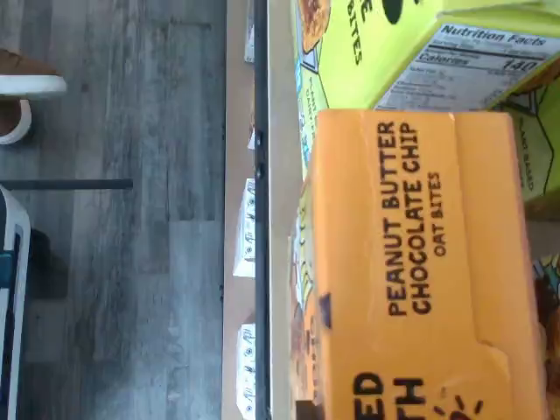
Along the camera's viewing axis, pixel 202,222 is 101.4 cm out.
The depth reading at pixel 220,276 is 99.2 cm.
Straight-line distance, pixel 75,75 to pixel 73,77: 0.5 cm.
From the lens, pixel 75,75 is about 105.6 cm away.
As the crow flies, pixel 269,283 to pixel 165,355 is 72.4 cm.
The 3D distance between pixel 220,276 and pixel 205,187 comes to 17.9 cm.
